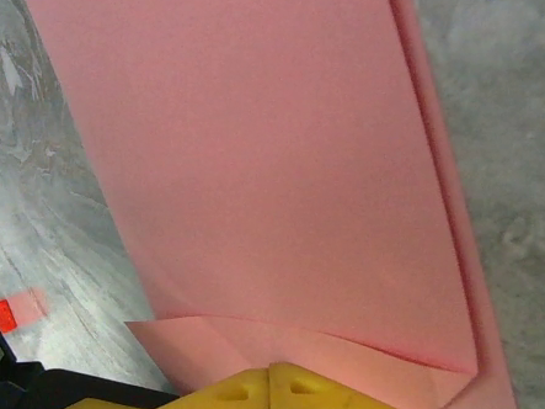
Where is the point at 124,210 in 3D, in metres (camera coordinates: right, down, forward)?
(-0.040, 0.001, 0.129)

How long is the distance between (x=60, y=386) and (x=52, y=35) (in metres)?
0.092

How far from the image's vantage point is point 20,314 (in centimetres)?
39.4

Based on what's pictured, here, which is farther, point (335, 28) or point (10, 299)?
point (10, 299)

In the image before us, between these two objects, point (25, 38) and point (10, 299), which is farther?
point (10, 299)

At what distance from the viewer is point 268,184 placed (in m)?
0.078

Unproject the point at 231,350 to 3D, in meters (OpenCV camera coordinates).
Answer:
(-0.009, 0.033, 0.107)

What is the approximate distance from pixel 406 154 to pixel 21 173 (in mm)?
210

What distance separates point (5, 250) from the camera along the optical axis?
1.134ft

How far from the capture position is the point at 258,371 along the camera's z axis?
0.087 metres

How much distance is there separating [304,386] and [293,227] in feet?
0.092

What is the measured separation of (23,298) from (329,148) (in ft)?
1.155

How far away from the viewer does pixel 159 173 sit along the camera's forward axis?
0.349 ft

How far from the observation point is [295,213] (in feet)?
0.246

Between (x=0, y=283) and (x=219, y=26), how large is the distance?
0.453 m

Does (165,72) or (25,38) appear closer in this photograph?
(165,72)

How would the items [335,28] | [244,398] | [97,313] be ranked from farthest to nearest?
[97,313] → [244,398] → [335,28]

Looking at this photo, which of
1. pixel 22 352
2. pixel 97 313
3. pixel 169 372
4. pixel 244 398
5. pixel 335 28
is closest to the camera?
pixel 335 28

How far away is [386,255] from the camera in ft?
0.208

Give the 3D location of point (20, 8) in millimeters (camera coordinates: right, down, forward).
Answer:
(-79, -61, 148)

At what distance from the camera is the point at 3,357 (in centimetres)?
14.5

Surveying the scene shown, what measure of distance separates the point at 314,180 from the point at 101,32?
2.59 inches

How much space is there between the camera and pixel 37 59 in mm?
151
